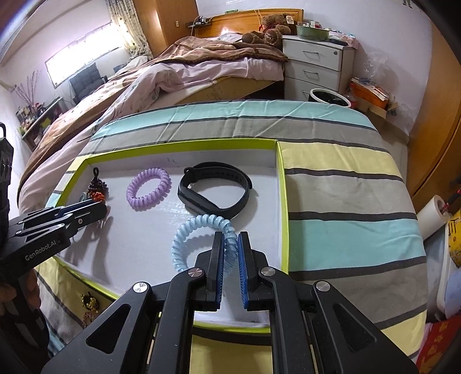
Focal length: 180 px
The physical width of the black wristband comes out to 0.063 metres.
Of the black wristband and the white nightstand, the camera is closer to the black wristband.
